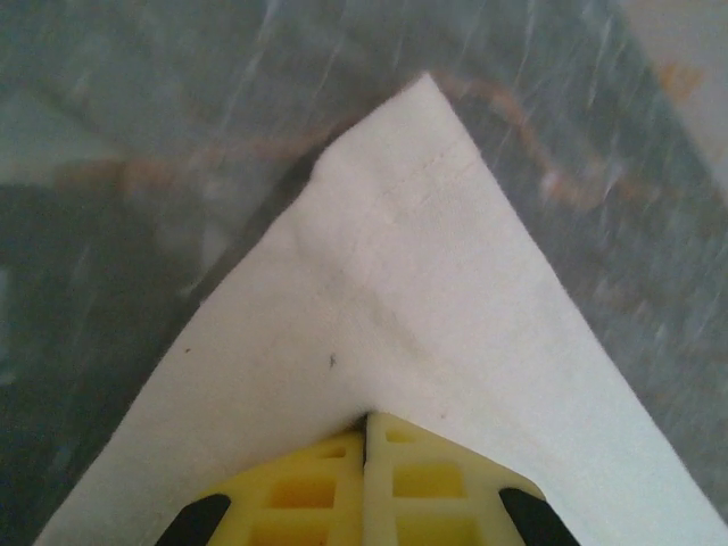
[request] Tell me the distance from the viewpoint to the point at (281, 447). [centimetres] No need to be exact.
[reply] 8 centimetres
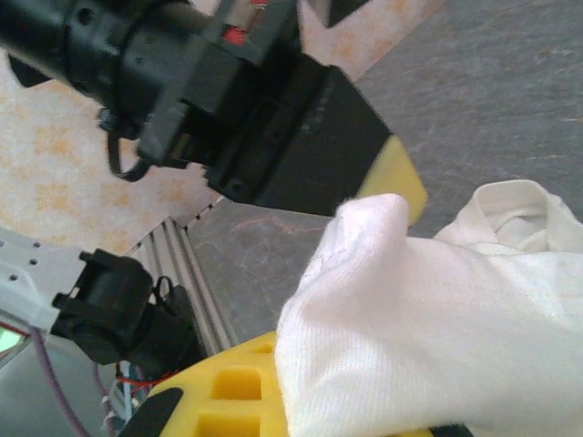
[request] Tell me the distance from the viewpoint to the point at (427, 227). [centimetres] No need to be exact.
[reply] 34 centimetres
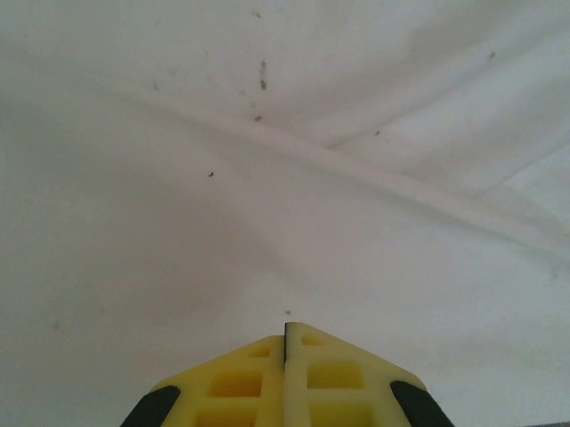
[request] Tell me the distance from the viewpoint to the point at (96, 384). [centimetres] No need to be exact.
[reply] 12 centimetres
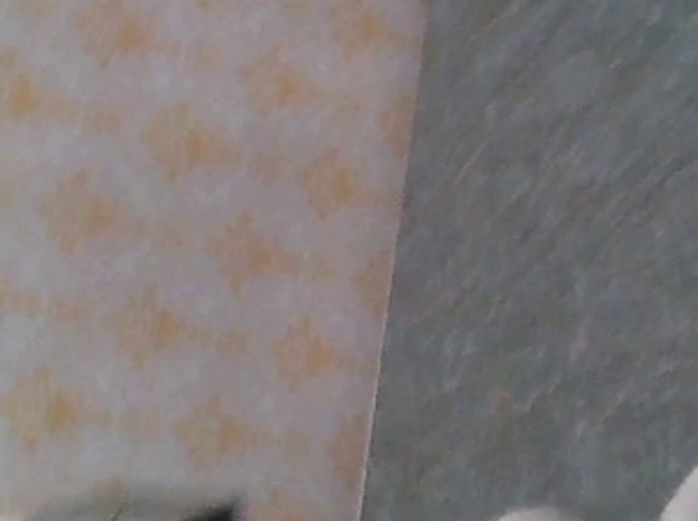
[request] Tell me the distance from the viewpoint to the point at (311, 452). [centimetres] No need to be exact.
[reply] 74 centimetres
